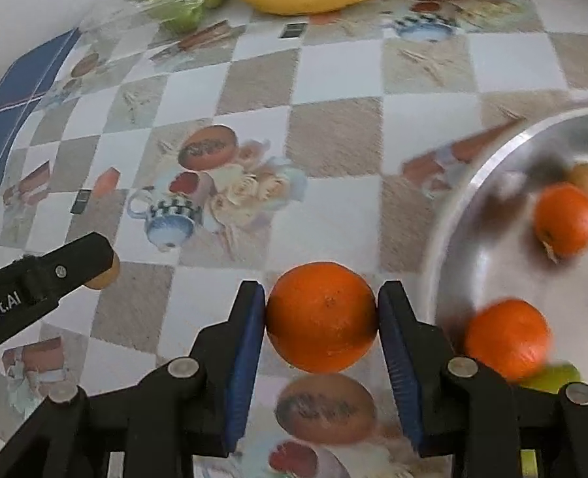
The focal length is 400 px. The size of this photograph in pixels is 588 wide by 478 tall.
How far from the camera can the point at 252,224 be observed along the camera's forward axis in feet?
0.821

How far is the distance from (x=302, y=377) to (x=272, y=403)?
22 millimetres

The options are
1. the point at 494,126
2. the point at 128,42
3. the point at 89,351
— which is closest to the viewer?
the point at 494,126

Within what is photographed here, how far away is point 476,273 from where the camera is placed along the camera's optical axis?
0.611 ft

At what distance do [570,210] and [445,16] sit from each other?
0.196 meters

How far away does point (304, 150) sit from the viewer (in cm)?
25.8

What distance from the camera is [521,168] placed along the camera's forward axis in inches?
7.27

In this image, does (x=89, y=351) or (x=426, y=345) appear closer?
(x=426, y=345)

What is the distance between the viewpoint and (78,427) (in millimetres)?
62

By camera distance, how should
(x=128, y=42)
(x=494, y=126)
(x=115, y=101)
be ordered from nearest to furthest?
(x=494, y=126), (x=115, y=101), (x=128, y=42)

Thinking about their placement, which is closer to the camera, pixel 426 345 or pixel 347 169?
pixel 426 345

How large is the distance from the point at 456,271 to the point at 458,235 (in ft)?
0.056

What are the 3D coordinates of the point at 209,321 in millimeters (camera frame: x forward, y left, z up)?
(235, 51, -50)

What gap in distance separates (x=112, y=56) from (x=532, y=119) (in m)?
0.451

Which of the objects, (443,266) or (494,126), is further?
(494,126)

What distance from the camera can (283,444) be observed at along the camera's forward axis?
19.1 centimetres

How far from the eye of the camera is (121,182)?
0.311m

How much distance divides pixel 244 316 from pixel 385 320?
1.52 inches

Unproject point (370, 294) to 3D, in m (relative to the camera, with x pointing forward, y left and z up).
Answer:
(0.123, -0.023, -0.018)

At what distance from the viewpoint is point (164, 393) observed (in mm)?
74

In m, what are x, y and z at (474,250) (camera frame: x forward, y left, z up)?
(0.186, -0.090, -0.007)

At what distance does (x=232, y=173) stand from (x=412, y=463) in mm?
211

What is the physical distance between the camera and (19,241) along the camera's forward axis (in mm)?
335
